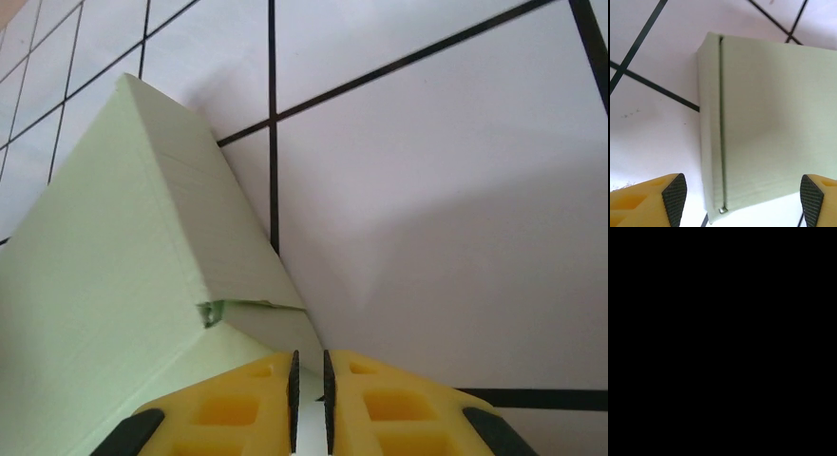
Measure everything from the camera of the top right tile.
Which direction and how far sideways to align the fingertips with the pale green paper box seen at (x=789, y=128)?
32 millimeters to the right.
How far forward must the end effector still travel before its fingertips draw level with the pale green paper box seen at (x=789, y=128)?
42 millimeters ahead.
